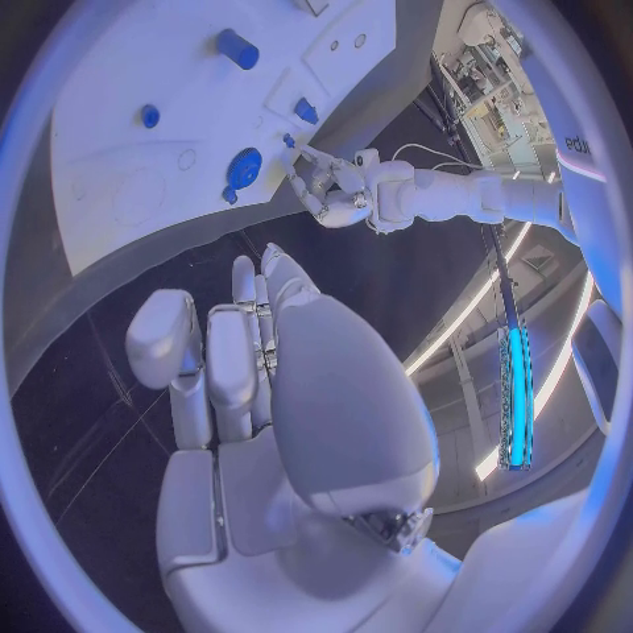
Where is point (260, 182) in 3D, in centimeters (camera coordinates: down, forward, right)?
(-21.0, 30.7, -9.7)

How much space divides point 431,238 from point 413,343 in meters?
0.546

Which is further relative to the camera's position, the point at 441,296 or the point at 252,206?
the point at 441,296

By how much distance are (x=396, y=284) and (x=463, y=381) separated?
1712 millimetres

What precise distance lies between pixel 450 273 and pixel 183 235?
1227 millimetres

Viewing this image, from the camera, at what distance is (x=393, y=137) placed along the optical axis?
53.1 cm

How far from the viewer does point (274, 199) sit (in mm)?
425

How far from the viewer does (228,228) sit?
1.169 feet

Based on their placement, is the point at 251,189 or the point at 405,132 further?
the point at 405,132

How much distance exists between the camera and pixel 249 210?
1.211ft

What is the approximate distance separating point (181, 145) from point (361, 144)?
2.014 feet

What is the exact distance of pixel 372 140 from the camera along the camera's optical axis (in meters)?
0.540

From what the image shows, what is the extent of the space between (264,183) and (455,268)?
1107 millimetres

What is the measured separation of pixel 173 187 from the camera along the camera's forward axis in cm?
15.6

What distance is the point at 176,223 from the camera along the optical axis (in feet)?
0.670

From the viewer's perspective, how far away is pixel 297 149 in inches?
11.91

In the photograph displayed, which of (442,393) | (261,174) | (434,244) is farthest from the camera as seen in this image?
(442,393)

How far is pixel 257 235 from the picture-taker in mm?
928

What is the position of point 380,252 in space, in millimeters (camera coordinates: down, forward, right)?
(-268, 878, 372)

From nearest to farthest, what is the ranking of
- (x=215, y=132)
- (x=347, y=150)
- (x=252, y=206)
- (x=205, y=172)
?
(x=215, y=132), (x=205, y=172), (x=252, y=206), (x=347, y=150)

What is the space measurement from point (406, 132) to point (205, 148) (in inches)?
29.84

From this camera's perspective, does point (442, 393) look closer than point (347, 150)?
No

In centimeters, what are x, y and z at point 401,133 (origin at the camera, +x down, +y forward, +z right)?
(-58.4, 51.6, 36.6)
